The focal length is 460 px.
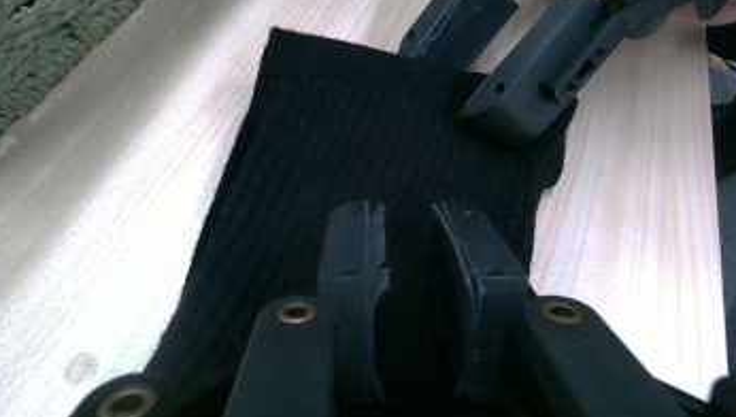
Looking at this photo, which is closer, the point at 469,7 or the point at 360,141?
the point at 360,141

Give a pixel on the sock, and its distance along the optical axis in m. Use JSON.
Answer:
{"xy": [356, 124], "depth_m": 0.113}

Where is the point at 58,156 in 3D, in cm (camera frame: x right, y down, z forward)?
(-7.8, -1.3, 11.3)

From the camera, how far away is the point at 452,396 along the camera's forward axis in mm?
85

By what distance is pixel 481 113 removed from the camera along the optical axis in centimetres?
10.7

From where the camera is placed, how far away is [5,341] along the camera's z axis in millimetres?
92

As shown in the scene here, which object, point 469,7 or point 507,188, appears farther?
point 469,7

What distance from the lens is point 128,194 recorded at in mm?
113

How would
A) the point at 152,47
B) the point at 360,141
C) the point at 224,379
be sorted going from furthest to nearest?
the point at 152,47 → the point at 360,141 → the point at 224,379

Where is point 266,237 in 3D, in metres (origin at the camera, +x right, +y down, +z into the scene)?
(-0.021, 0.006, 0.094)

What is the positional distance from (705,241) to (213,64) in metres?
0.165

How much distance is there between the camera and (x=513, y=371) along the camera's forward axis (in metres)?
0.070

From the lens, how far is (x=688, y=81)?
19.0 centimetres

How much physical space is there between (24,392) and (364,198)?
0.259 ft

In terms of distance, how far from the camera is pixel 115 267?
0.104 meters

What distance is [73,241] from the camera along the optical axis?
0.343 feet

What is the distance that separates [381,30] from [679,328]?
131mm

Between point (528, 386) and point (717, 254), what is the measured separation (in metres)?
0.122
